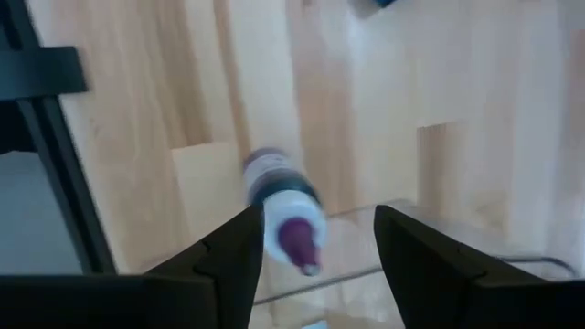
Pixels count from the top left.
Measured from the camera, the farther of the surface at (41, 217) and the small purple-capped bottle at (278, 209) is the surface at (41, 217).
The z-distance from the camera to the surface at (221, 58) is 187 mm.
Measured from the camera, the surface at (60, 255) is 215 mm away.
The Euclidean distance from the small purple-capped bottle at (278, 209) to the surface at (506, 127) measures 225 mm.
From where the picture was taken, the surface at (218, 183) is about 206 mm away.
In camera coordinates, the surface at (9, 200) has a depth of 204 mm.
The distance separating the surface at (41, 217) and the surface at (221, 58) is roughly 172 mm.
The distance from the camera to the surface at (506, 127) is 241 mm.
